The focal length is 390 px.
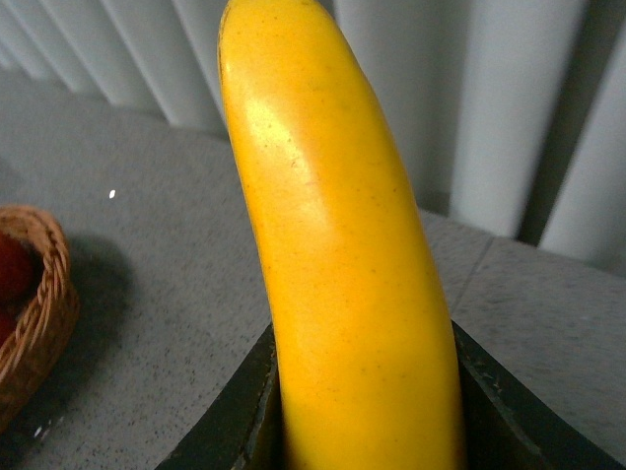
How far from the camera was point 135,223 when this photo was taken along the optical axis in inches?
17.09

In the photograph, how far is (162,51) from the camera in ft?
1.509

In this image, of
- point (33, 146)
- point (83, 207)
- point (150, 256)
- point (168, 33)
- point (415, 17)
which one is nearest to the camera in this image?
point (415, 17)

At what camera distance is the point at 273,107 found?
0.075 metres

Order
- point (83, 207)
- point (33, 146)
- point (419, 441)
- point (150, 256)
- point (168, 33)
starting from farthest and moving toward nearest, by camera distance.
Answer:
point (33, 146), point (83, 207), point (168, 33), point (150, 256), point (419, 441)

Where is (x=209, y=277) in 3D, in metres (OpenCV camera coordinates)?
(-0.095, 0.039, 0.359)

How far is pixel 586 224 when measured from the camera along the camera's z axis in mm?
289

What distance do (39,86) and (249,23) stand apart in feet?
2.994

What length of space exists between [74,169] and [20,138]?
19.8cm

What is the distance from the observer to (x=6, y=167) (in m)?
0.589

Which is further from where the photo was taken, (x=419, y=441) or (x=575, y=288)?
(x=575, y=288)

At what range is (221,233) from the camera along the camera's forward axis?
394mm

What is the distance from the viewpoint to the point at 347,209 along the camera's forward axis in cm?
6.9

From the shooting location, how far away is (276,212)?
0.074m

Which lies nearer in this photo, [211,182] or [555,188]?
[555,188]

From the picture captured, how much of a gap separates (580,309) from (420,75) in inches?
8.30

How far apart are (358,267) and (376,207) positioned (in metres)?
0.011

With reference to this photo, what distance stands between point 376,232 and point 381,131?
0.83 inches

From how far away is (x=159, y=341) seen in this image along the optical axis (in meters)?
0.325

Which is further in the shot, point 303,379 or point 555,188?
point 555,188

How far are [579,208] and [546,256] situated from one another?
1.69 inches

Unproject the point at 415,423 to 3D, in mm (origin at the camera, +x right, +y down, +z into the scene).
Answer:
(17, 32, 65)

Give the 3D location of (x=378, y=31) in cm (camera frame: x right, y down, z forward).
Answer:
(4.7, -14.7, 28.2)
